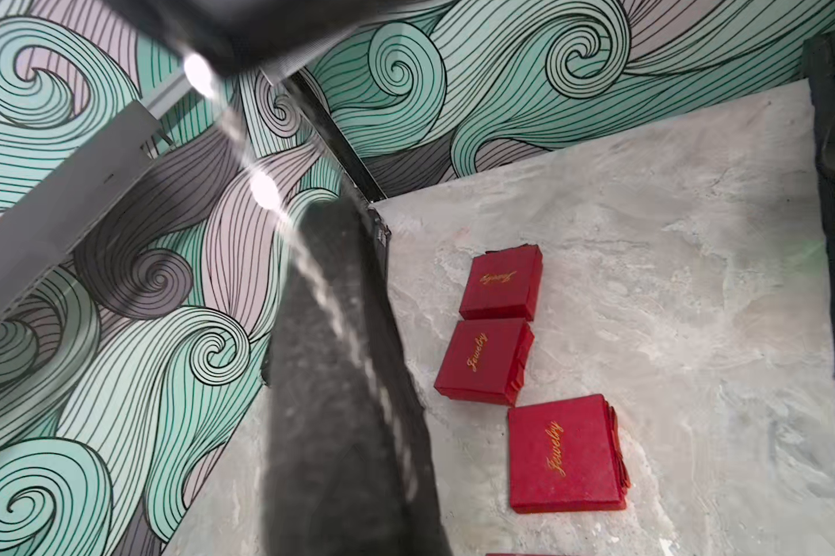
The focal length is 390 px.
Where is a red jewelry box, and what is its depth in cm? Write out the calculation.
Location: (563, 437)
Endpoints: (509, 455), (620, 452)
Size in the image = √((620 - 509)² + (455 - 452)²) = 111 px
Physical size ≈ 8.7 cm
Depth = focal length · physical size / size in the image = 390 · 8.7 / 111 = 30.6 cm
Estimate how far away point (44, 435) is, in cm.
51.0
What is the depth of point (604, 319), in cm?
39.3
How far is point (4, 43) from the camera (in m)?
0.466
